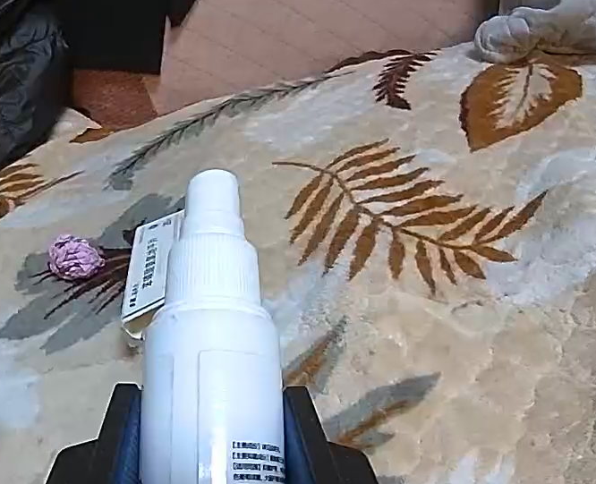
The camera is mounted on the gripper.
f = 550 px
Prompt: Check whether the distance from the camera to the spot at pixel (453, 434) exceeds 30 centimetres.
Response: Nope

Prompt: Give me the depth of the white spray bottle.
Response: 10.1 centimetres

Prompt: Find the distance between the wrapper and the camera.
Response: 31.3 centimetres

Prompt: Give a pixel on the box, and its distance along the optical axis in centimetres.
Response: (147, 281), 26.2 centimetres

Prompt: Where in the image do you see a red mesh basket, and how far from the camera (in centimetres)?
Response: There isn't a red mesh basket in this view.

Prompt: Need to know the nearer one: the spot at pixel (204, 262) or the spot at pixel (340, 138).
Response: The spot at pixel (204, 262)

